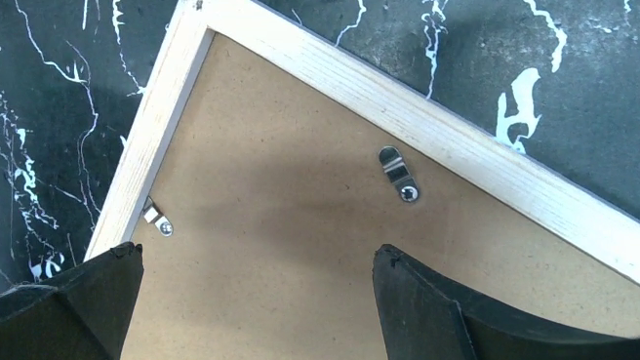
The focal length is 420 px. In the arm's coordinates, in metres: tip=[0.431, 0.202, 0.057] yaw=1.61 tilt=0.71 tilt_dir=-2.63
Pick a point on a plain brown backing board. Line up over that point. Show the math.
Plain brown backing board: pixel (256, 355)
Going straight down, the gripper lands at: (284, 226)
Error right in the picture ≈ -0.015 m
Error up in the picture ≈ -0.066 m
Picture right, in the arm's axes = (cos(yaw), sin(yaw)) = (cos(1.61), sin(1.61)) = (-0.039, 0.999)
Picture up, in the arm's axes = (-sin(yaw), cos(yaw)) = (-0.999, -0.039)
Move = error right × picture right + error up × picture up = -0.015 × (-0.039, 0.999) + (-0.066) × (-0.999, -0.039) = (0.067, -0.012) m
New position = tip + move = (0.431, 0.202) + (0.067, -0.012) = (0.498, 0.190) m
Distance to move = √(0.067² + (-0.012)²) = 0.068 m
Lined up before moving (within 0.02 m)? 0.068 ≥ 0.02, so no
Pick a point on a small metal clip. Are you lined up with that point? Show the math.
Small metal clip: pixel (397, 170)
Going straight down, the gripper lands at: (284, 226)
Error right in the picture ≈ 0.044 m
Error up in the picture ≈ 0.027 m
Picture right, in the arm's axes = (cos(yaw), sin(yaw)) = (cos(1.61), sin(1.61)) = (-0.039, 0.999)
Picture up, in the arm's axes = (-sin(yaw), cos(yaw)) = (-0.999, -0.039)
Move = error right × picture right + error up × picture up = 0.044 × (-0.039, 0.999) + 0.027 × (-0.999, -0.039) = (-0.029, 0.043) m
New position = tip + move = (0.431, 0.202) + (-0.029, 0.043) = (0.402, 0.245) m
Distance to move = √((-0.029)² + 0.043²) = 0.052 m
Lined up (within 0.02 m)? 0.052 ≥ 0.02, so no
